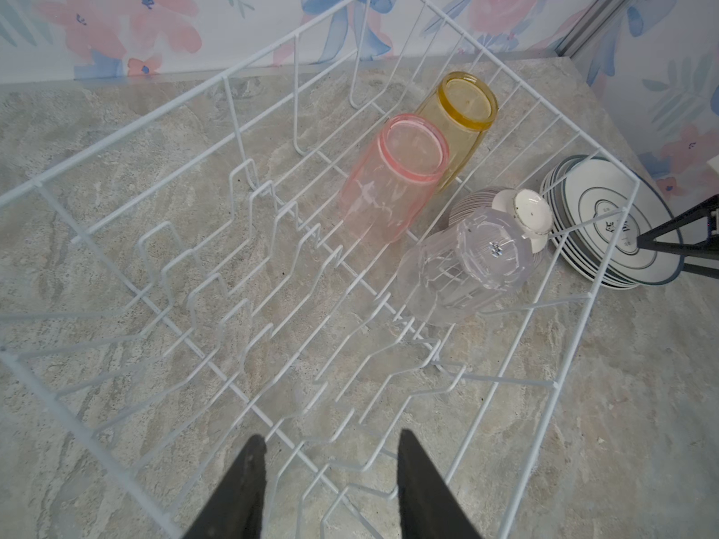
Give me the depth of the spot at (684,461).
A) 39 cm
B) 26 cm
A
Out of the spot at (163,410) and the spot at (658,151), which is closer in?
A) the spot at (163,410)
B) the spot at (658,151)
A
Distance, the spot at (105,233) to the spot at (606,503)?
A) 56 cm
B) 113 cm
A
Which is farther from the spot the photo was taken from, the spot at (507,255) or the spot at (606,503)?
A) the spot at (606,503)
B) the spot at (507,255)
A
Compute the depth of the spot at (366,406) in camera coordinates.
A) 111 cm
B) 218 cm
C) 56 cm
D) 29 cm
D
